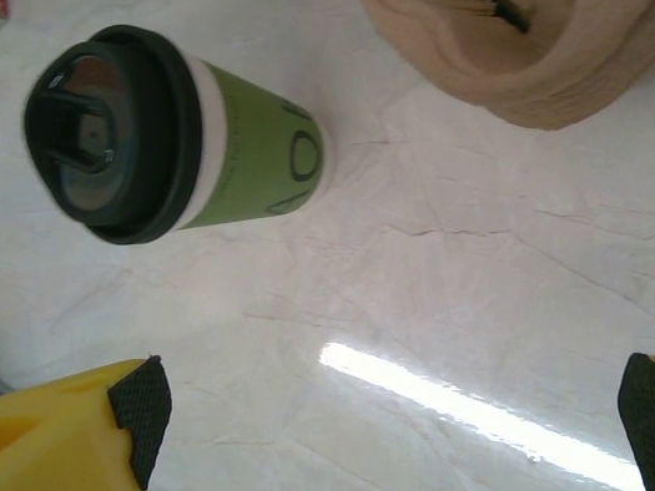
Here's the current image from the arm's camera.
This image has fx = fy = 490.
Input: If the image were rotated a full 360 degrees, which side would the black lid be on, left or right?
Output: left
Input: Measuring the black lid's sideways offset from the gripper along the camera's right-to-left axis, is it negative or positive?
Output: positive
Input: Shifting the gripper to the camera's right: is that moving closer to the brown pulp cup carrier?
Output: yes
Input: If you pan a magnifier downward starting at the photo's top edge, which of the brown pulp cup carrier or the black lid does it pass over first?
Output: the brown pulp cup carrier
